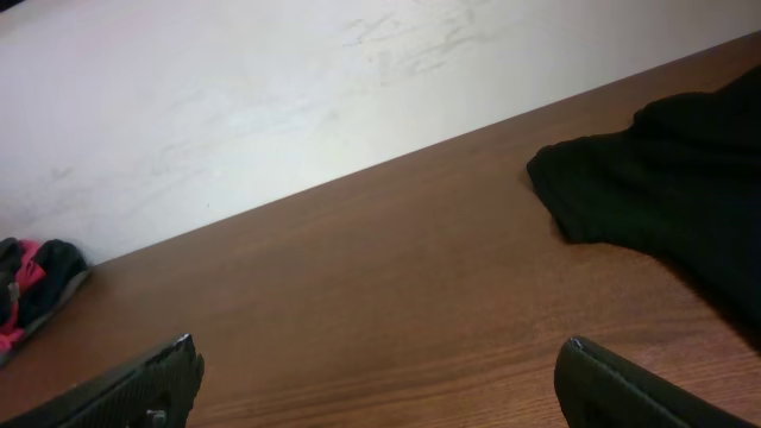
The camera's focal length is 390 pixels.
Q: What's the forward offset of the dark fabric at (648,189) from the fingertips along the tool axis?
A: 253 mm ahead.
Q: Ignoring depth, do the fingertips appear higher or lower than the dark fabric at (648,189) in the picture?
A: In the picture, the fingertips appear lower than the dark fabric at (648,189).
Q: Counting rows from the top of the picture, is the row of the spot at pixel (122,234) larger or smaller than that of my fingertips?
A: The row number is smaller for the spot at pixel (122,234).
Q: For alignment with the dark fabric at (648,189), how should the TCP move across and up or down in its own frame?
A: Shift 243 mm right and 53 mm down.
